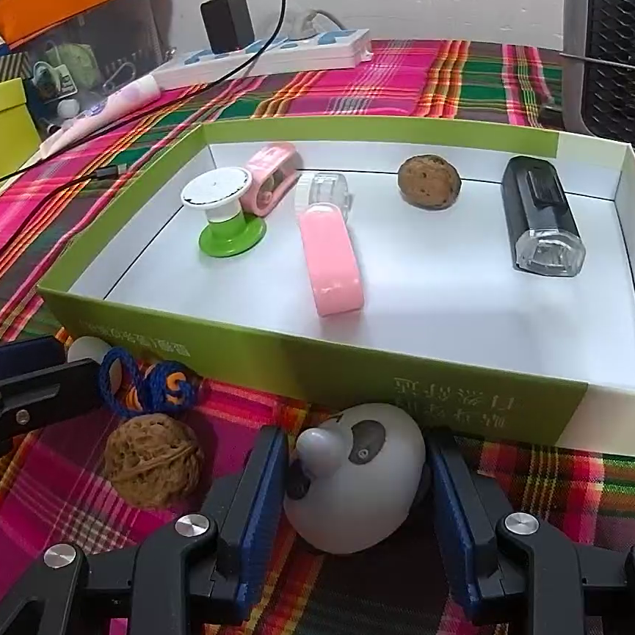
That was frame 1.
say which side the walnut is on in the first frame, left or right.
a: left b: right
a
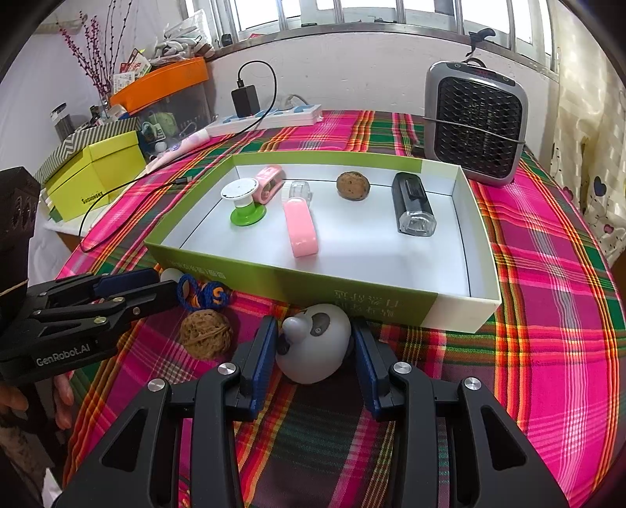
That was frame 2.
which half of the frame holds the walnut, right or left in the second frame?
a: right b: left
b
